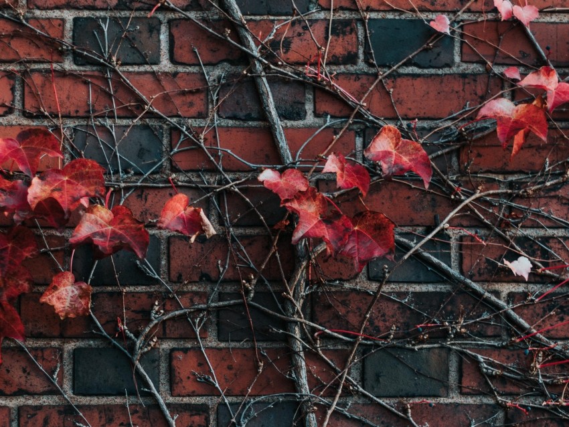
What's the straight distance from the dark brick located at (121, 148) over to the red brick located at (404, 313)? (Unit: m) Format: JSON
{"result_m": 0.387}
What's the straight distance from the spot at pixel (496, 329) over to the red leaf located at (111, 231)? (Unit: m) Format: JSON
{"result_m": 0.462}
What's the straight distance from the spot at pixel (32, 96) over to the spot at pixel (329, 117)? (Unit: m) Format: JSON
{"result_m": 0.348}
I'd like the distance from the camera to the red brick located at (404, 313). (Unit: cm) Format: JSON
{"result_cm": 99.2}
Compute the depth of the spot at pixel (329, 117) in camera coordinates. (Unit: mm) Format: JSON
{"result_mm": 996}
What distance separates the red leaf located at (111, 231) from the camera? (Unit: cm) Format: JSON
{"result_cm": 90.3}
